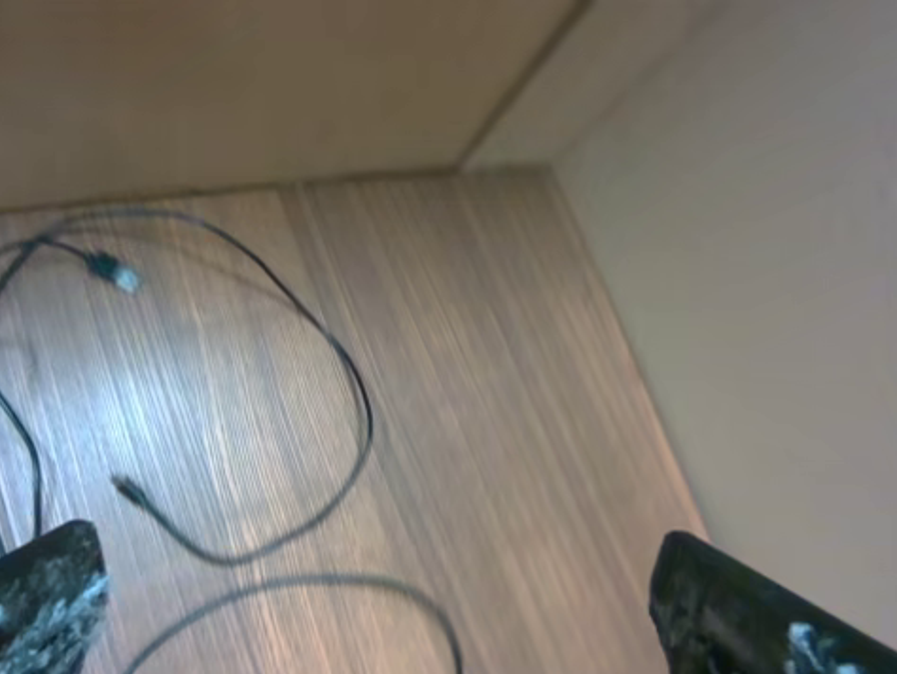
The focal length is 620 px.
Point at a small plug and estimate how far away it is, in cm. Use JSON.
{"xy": [106, 266], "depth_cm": 41.5}
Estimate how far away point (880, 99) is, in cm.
36.2
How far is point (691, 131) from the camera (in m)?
0.467
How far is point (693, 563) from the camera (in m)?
0.085
